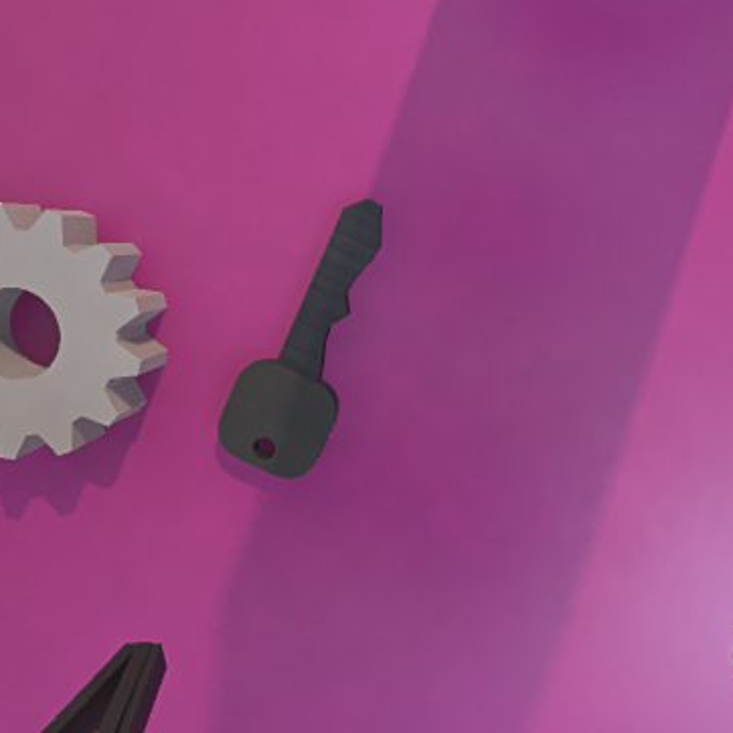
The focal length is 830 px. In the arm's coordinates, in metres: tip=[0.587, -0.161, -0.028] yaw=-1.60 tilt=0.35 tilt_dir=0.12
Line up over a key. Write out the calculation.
Key: pixel (294, 377)
Spot straight below the gripper: (459, 562)
Offset right in the image ~ -0.028 m
Offset up in the image ~ 0.034 m
Image right, in the arm's axes = (cos(yaw), sin(yaw)) = (cos(-1.60), sin(-1.60)) = (-0.029, -1.000)
Image up, in the arm's axes = (-sin(yaw), cos(yaw)) = (1.000, -0.029)
Move = offset right * image right + offset up * image up = -0.028 * (-0.029, -1.000) + 0.034 * (1.000, -0.029) = (0.035, 0.027) m
Target = tip + move = (0.587, -0.161) + (0.035, 0.027) = (0.622, -0.134) m
Length of the move = sqrt(0.035**2 + 0.027**2) = 0.044 m
Lined up to begin with (within 0.02 m)? 0.044 >= 0.02, so no
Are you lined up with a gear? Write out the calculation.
Gear: pixel (82, 306)
Spot straight below the gripper: (459, 562)
Offset right in the image ~ -0.059 m
Offset up in the image ~ 0.048 m
Image right, in the arm's axes = (cos(yaw), sin(yaw)) = (cos(-1.60), sin(-1.60)) = (-0.029, -1.000)
Image up, in the arm's axes = (-sin(yaw), cos(yaw)) = (1.000, -0.029)
Move = offset right * image right + offset up * image up = -0.059 * (-0.029, -1.000) + 0.048 * (1.000, -0.029) = (0.050, 0.058) m
Target = tip + move = (0.587, -0.161) + (0.050, 0.058) = (0.637, -0.103) m
Length of the move = sqrt(0.050**2 + 0.058**2) = 0.077 m
Lined up (within 0.02 m)? 0.077 >= 0.02, so no
